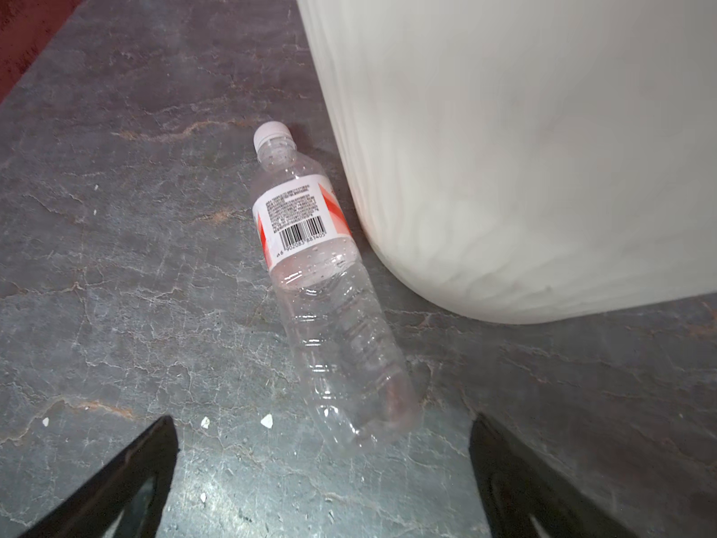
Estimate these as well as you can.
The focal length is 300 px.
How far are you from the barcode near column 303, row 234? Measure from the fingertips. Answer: 4.5 in
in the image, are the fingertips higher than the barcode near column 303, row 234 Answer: no
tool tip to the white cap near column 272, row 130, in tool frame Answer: left by 1.4 in / up by 2.6 in / forward by 7.8 in
